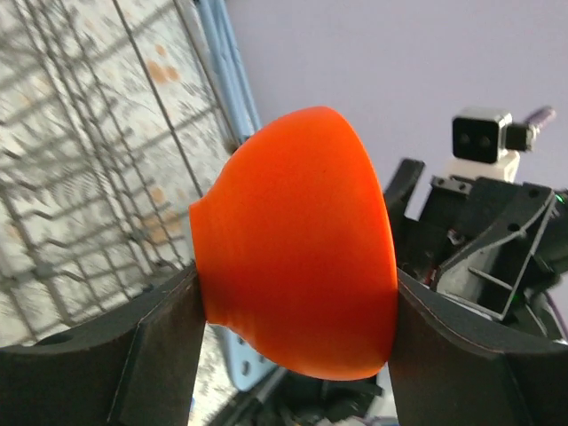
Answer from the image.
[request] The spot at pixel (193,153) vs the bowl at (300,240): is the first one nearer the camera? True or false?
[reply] False
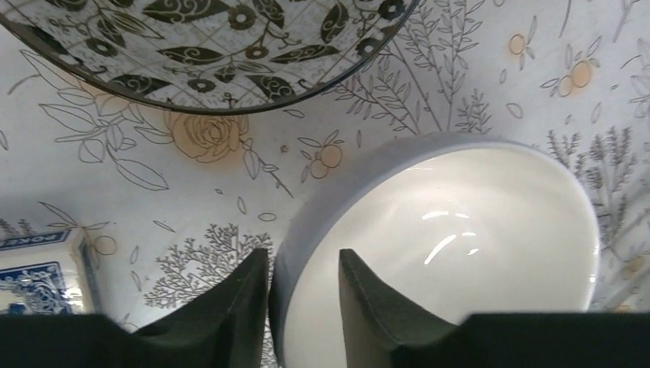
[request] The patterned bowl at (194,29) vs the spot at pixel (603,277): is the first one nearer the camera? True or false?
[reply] True
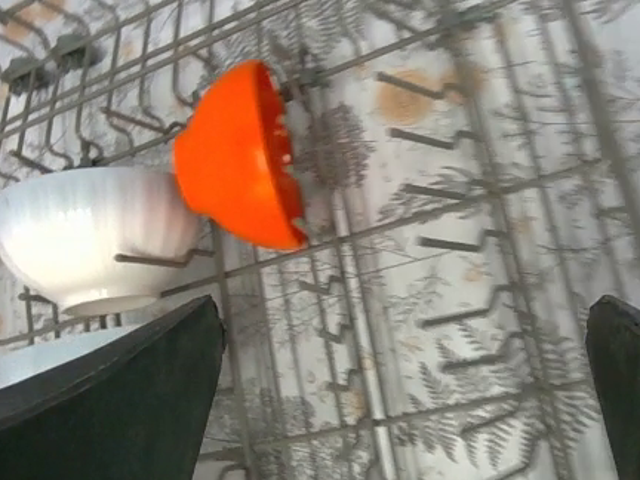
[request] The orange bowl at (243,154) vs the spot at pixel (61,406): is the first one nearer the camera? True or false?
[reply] False
